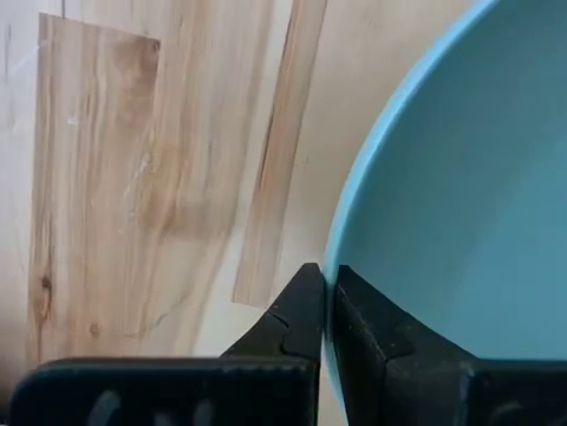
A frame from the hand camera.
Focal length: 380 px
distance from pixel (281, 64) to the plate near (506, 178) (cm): 8.6
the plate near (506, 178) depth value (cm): 11.8
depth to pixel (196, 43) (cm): 14.0
